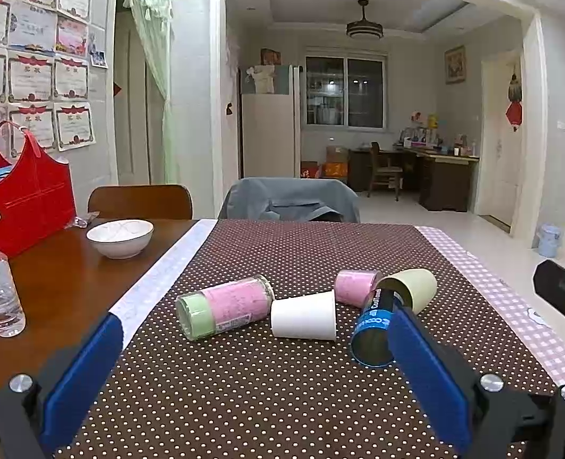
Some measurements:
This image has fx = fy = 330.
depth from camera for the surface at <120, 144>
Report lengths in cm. It's about 240.5 cm away.
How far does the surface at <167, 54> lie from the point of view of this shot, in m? Maybe 2.186 m.
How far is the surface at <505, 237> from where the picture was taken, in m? It's 3.158 m away.
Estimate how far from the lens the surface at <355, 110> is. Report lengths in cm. 491.4 cm from the camera.
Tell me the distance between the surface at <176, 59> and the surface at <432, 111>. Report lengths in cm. 428.6 cm or so.
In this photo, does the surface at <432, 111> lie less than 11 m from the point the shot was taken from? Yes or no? yes
